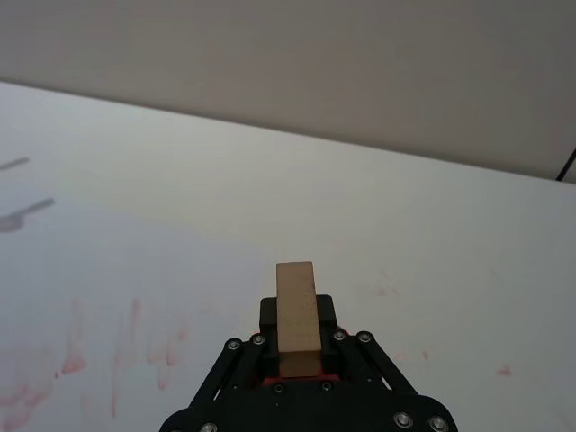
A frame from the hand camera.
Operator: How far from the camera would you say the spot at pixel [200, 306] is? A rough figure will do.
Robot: ~9 inches
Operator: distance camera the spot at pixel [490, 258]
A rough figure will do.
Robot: ~11 inches
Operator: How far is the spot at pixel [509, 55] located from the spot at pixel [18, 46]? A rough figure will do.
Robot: ~22 inches
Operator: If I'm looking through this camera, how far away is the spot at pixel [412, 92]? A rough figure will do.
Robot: ~13 inches
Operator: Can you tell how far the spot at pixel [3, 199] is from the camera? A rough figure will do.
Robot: ~12 inches
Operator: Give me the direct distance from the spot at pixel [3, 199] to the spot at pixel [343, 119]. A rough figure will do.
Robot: ~13 inches
